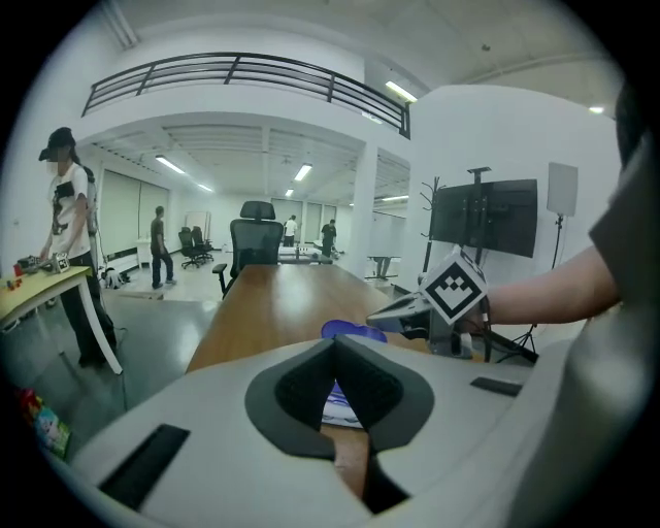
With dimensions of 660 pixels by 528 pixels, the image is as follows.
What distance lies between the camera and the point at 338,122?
1.687 metres

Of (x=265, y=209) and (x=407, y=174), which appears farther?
(x=407, y=174)

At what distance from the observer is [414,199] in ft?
7.656

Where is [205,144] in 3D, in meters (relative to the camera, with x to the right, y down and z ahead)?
(-2.417, -2.273, 2.080)

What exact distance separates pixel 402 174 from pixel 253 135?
3.352 metres

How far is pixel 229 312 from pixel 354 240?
6.861 ft

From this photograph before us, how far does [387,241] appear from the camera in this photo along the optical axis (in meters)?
3.042

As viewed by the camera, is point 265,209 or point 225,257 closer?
point 265,209

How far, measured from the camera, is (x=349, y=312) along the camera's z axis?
468 mm

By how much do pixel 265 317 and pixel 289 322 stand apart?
0.069 m

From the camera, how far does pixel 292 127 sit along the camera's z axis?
5.520 feet

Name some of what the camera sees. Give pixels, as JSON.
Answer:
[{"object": "blue lid", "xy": [349, 331]}]

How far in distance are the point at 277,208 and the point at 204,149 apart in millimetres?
3029

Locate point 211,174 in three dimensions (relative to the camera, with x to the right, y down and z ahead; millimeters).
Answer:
(-3436, -2534, 3494)

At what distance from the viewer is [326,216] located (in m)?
5.602

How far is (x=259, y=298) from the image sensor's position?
0.492 meters

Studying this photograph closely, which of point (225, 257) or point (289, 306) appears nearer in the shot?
point (289, 306)

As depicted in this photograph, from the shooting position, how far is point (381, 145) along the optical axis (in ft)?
6.551
